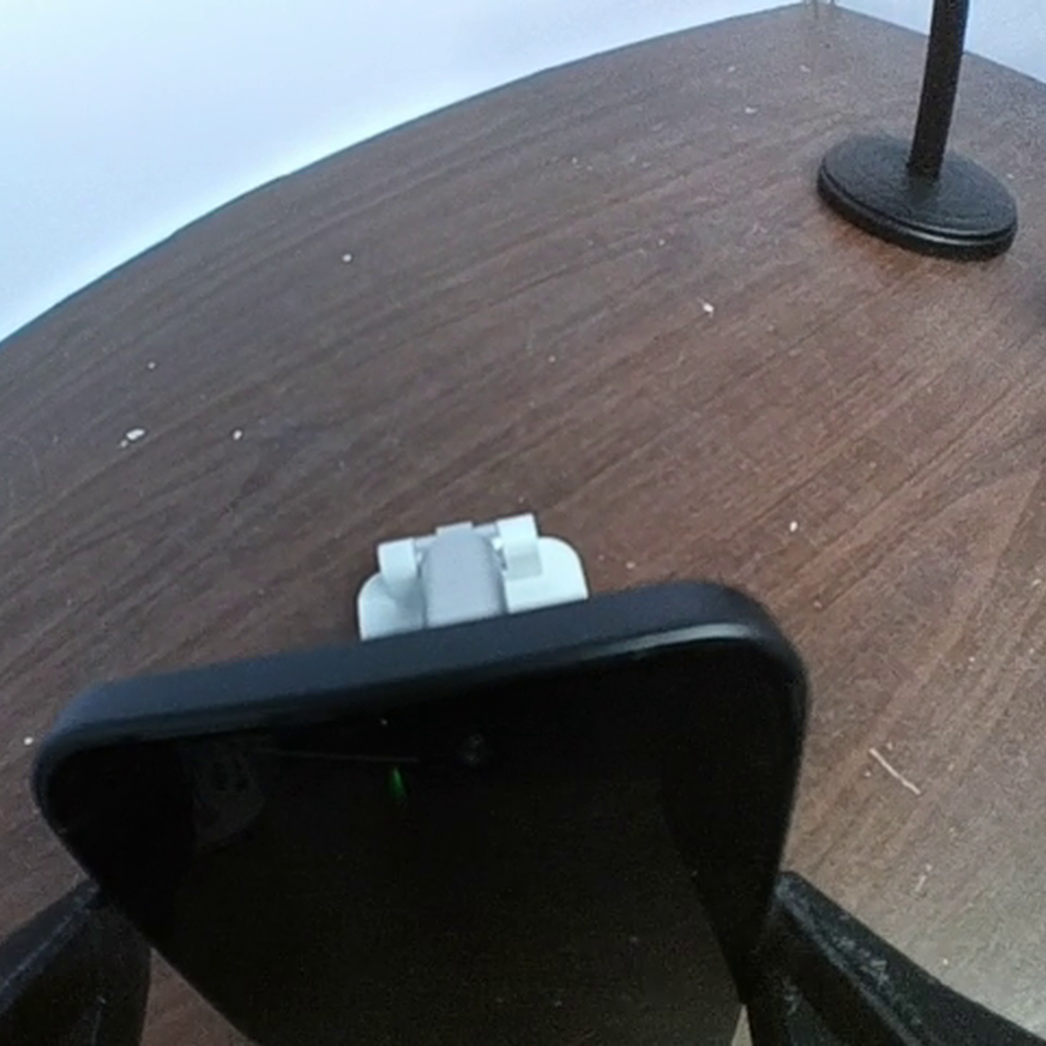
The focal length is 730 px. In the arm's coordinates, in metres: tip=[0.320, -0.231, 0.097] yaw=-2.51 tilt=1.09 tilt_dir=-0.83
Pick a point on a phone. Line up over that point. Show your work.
Phone: pixel (502, 829)
Where the gripper would land: (445, 925)
Gap right in the image ≈ 0.014 m
Gap up in the image ≈ 0.004 m
Image right, in the arm's axes = (cos(yaw), sin(yaw)) = (cos(-2.51), sin(-2.51)) = (-0.807, -0.590)
Image up, in the arm's axes = (-sin(yaw), cos(yaw)) = (0.590, -0.807)
Move = gap right × image right + gap up × image up = 0.014 × (-0.807, -0.590) + 0.004 × (0.590, -0.807) = (-0.009, -0.011) m
New position = tip + move = (0.320, -0.231) + (-0.009, -0.011) = (0.311, -0.242) m
Length of the move = √((-0.009)² + (-0.011)²) = 0.014 m
Lined up to begin with (within 0.02 m)? 0.014 < 0.02, so yes
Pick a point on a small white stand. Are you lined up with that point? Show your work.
Small white stand: pixel (465, 572)
Where the gripper would land: (445, 925)
Gap right in the image ≈ -0.004 m
Gap up in the image ≈ 0.093 m
Image right, in the arm's axes = (cos(yaw), sin(yaw)) = (cos(-2.51), sin(-2.51)) = (-0.807, -0.590)
Image up, in the arm's axes = (-sin(yaw), cos(yaw)) = (0.590, -0.807)
Move = gap right × image right + gap up × image up = -0.004 × (-0.807, -0.590) + 0.093 × (0.590, -0.807) = (0.058, -0.073) m
New position = tip + move = (0.320, -0.231) + (0.058, -0.073) = (0.378, -0.304) m
Length of the move = √(0.058² + (-0.073)²) = 0.093 m
Lined up (within 0.02 m)? 0.093 ≥ 0.02, so no
